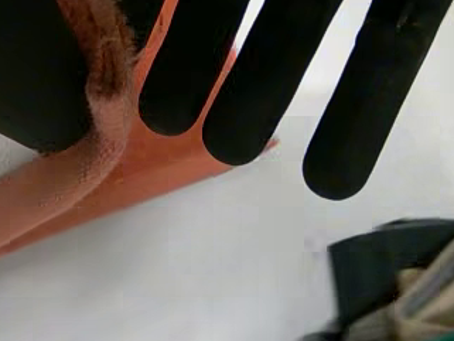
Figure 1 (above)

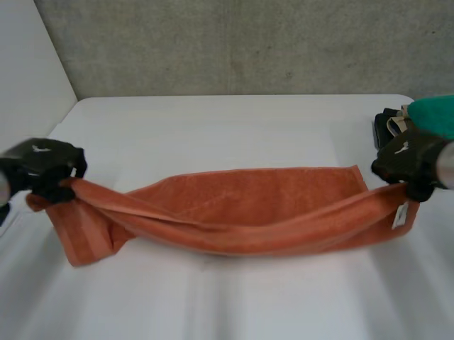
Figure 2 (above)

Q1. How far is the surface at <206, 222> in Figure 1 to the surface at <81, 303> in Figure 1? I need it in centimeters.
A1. 9.3 centimetres.

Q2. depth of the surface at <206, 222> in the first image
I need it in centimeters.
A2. 33.8 centimetres.

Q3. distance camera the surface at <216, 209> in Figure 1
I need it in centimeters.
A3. 34.4 centimetres.

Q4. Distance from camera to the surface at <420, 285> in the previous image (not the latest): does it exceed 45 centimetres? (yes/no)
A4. No.

